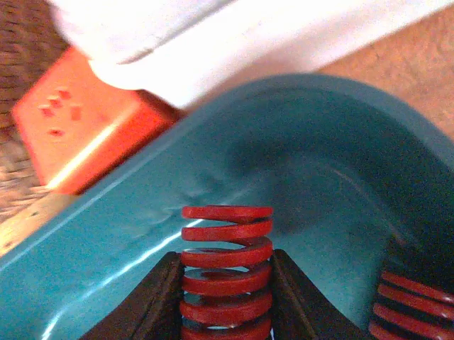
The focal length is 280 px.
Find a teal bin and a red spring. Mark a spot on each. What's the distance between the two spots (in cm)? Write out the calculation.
Teal bin: at (352, 169), depth ≈ 12.7 cm
Red spring: at (225, 304), depth ≈ 7.6 cm
Offset across the image ≈ 6.9 cm
Depth offset = 12.7 − 7.6 = 5.1 cm
Straight-line distance = √(offset across the image² + depth offset²) = √(6.9² + 5.1²) = 8.6 cm
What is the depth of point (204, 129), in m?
0.097
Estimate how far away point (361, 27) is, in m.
0.125
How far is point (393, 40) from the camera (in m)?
0.142
